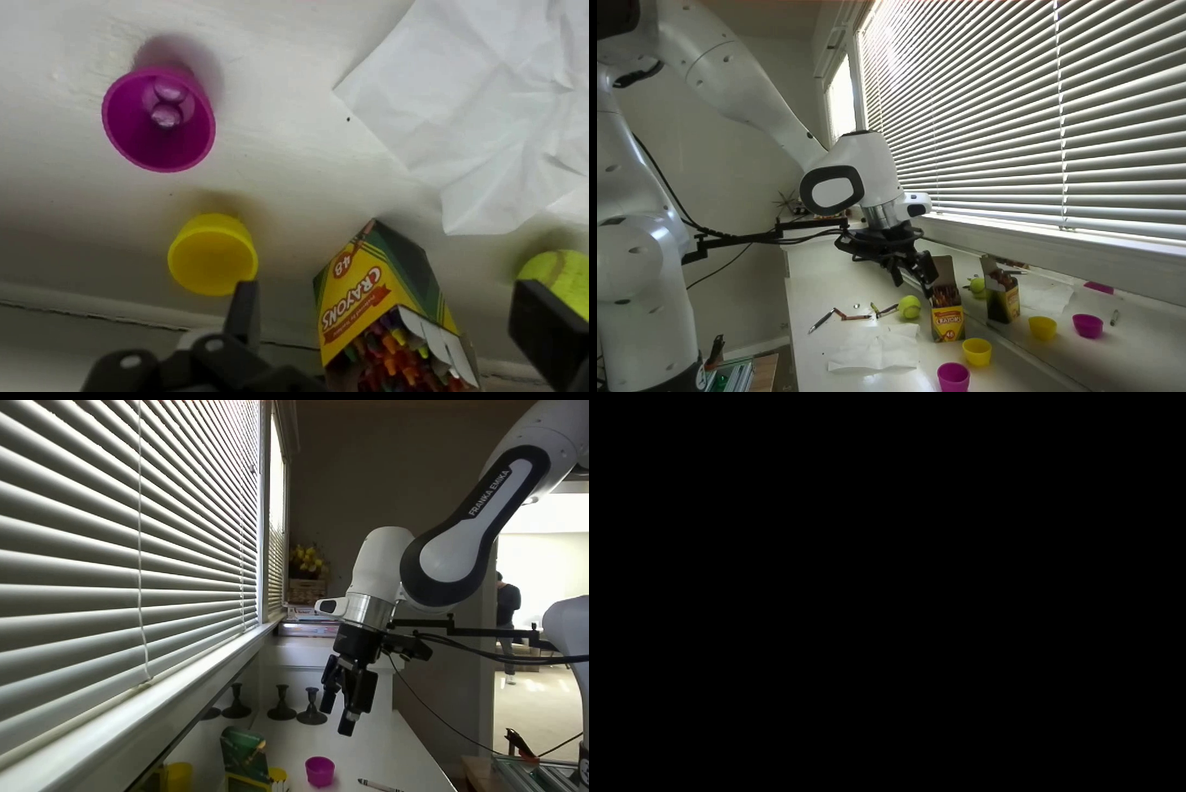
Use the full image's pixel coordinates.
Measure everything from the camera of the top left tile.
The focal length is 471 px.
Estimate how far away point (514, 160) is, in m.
0.275
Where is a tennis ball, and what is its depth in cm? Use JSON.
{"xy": [566, 281], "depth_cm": 31.8}
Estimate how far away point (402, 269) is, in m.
0.297
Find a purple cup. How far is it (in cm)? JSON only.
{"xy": [154, 141], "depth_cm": 27.1}
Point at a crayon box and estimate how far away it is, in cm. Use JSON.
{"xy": [360, 287], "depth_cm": 30.4}
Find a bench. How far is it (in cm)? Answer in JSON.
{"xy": [276, 154], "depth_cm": 29.7}
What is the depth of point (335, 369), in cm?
30.0
